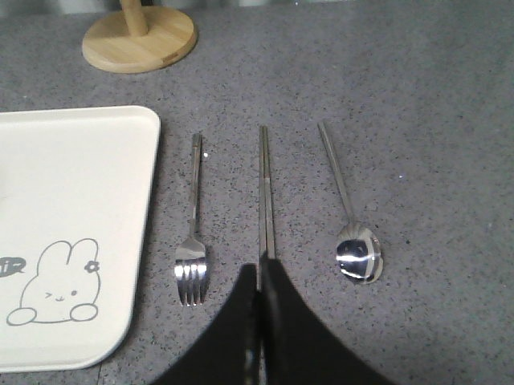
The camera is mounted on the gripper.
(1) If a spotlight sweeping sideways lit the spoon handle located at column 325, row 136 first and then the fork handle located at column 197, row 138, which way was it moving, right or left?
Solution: left
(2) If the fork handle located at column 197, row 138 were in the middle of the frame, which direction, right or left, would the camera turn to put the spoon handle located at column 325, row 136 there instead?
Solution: right
